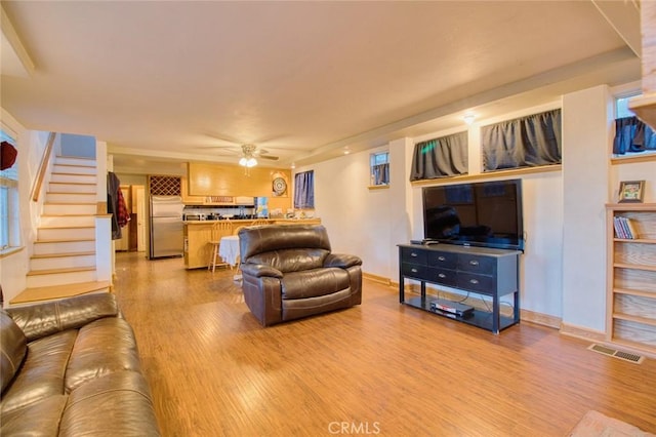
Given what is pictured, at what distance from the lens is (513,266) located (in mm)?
3252

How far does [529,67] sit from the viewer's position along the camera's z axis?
106 inches

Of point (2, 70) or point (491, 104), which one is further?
point (491, 104)

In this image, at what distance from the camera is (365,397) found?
206 cm

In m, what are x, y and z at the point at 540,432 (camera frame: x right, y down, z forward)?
(1.20, 1.21, 1.72)

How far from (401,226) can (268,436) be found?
348cm

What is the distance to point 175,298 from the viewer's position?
4.48 m

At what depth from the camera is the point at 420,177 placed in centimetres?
446

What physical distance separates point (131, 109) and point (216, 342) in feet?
9.30

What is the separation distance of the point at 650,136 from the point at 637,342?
1762 mm

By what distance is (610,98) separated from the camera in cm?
281

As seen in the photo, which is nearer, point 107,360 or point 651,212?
point 107,360

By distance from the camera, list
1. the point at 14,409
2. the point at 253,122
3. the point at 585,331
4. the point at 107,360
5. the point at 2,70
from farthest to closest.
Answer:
the point at 253,122
the point at 585,331
the point at 2,70
the point at 107,360
the point at 14,409

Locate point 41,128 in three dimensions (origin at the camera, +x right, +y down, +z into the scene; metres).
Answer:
(-4.00, -1.25, 4.25)

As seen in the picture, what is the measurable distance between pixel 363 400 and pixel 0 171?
4.26 meters

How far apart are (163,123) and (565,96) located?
15.5 ft

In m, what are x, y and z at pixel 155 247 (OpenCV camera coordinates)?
(-4.74, 0.80, 8.35)

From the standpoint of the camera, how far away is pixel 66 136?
618cm

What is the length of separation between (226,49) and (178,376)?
2526 millimetres

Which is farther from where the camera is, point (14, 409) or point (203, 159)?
point (203, 159)

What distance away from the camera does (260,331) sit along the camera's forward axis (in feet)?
10.5

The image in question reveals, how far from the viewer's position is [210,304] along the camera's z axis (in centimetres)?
416

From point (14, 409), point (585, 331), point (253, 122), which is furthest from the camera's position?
point (253, 122)
